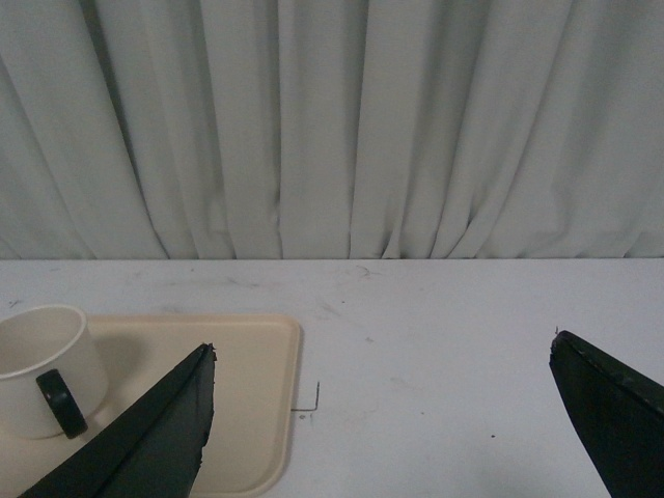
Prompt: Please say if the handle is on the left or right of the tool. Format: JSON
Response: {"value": "left"}

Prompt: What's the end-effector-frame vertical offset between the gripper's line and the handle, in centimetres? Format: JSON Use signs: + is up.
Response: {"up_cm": -18.5}

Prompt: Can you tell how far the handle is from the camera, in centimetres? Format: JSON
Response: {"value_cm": 32.0}

